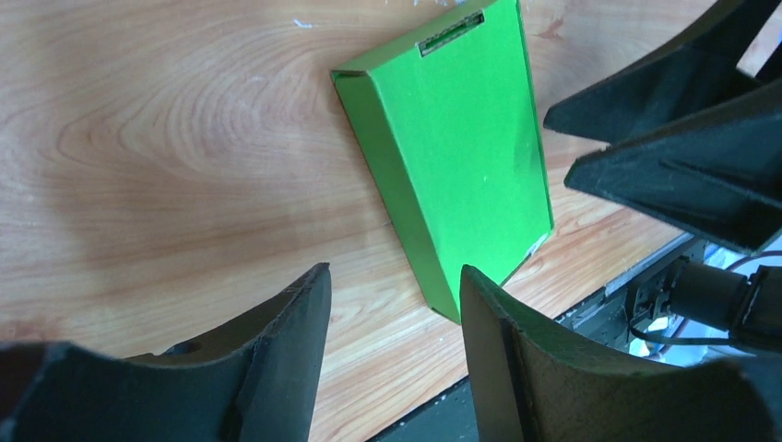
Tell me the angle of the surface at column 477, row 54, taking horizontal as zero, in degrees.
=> around 1 deg
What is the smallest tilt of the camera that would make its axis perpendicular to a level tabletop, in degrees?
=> around 40 deg
